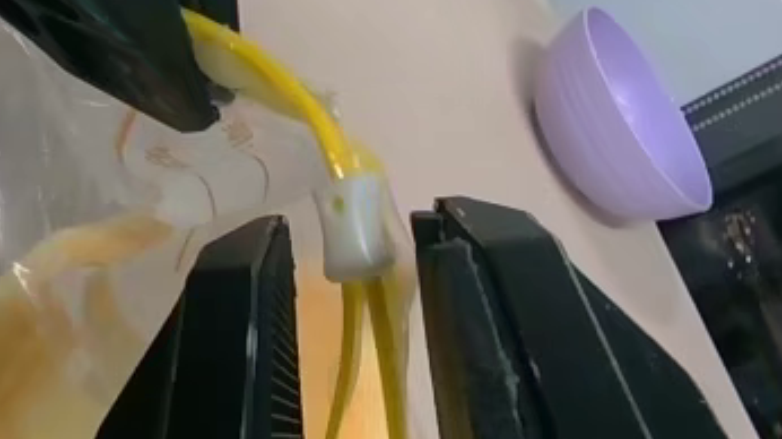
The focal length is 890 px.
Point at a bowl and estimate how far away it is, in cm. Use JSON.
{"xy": [618, 139], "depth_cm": 45.5}
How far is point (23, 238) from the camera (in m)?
0.201
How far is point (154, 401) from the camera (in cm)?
7.0
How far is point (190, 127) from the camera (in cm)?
12.4
